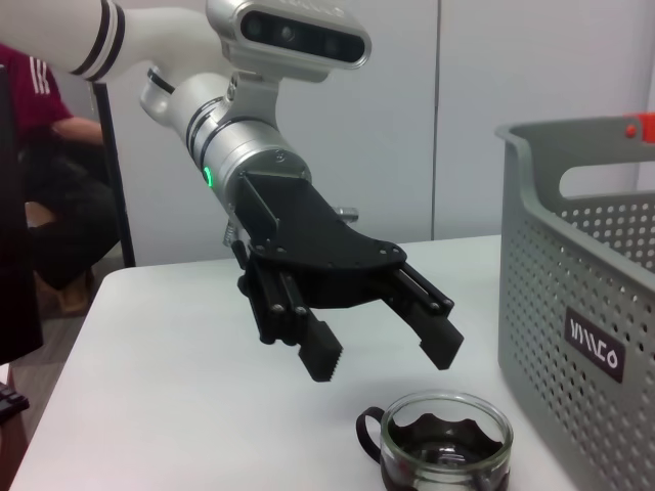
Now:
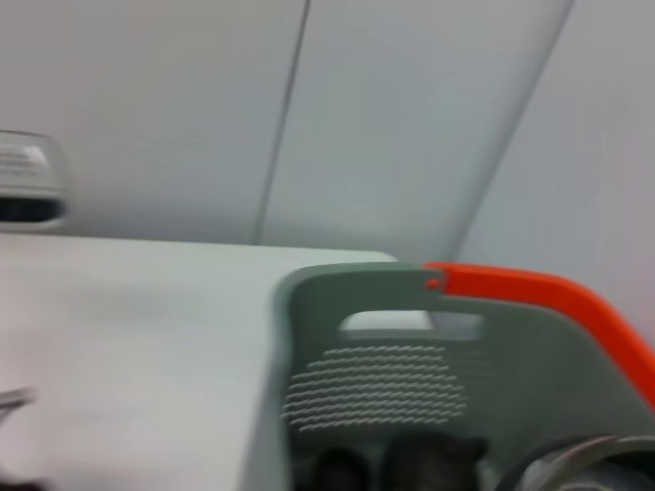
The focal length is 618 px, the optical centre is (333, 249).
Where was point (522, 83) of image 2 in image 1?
out of view
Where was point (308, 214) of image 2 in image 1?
[479, 205]
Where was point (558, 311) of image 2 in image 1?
out of view
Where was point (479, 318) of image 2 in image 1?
out of view
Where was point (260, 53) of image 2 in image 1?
[417, 64]
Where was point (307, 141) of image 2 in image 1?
[467, 134]
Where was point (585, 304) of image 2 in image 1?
out of view
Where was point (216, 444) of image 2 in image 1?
[461, 343]
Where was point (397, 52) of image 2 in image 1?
[531, 37]
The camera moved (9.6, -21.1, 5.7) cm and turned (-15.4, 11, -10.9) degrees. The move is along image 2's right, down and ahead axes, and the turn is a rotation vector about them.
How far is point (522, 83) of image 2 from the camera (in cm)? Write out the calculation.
Match in image 1: out of view, so can't triangulate
Depth ≈ 68.0 cm
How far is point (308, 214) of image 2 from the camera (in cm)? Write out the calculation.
Match in image 1: (479, 205)
Lens distortion: small
Corrected for the turn = (479, 205) rotated by (15.4, -11, 10.9) degrees = (384, 53)
Shift in y = 53 − 214 = -161 px
Pixels from centre = 53 − 249 = -196 px
Depth = (focal length × move down − pixels from centre × move ahead) / shift = (618 × (-21.1) − (-196) × 5.7) / (-161) = (-13039.8 − (-1117.2)) / (-161) = -11922.6 / (-161) = 74.1 cm
